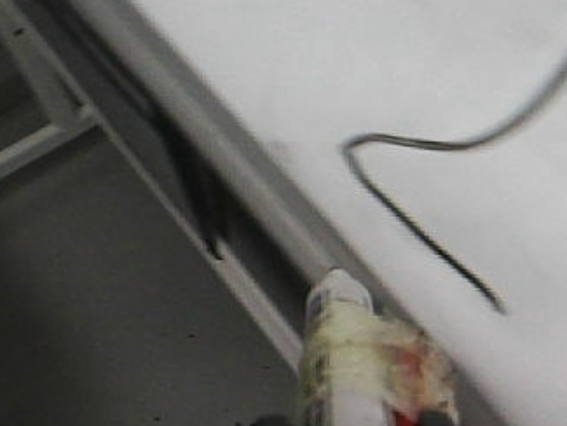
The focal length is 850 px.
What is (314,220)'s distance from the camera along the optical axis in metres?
0.264

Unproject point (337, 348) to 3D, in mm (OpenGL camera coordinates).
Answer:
(8, -21, -129)

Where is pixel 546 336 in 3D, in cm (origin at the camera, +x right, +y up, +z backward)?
(6.8, -3.2, -21.4)

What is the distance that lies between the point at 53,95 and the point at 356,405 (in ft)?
3.782

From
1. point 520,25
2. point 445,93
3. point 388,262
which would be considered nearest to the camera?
point 520,25

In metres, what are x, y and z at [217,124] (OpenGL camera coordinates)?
(-0.022, 0.029, -0.287)

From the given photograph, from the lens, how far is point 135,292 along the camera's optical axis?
3.969 ft

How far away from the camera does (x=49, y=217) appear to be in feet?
4.198

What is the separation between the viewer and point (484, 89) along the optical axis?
0.214 m

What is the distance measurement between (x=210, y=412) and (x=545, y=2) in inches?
38.43

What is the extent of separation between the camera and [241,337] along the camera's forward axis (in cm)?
115.8

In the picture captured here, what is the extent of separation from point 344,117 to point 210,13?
6.4 centimetres

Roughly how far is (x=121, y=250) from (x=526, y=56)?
3.555 feet

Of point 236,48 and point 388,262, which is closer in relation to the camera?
point 388,262

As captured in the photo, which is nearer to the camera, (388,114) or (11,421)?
(388,114)

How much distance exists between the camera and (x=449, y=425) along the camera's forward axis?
106 millimetres

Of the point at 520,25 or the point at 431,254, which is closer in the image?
the point at 520,25

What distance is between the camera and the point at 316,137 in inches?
10.26

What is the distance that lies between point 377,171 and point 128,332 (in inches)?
38.65

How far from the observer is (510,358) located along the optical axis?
22.3cm

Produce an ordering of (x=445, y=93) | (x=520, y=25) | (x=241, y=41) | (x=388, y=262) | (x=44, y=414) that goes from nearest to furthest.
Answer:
(x=520, y=25), (x=445, y=93), (x=388, y=262), (x=241, y=41), (x=44, y=414)

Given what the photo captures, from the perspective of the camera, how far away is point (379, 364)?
0.124m
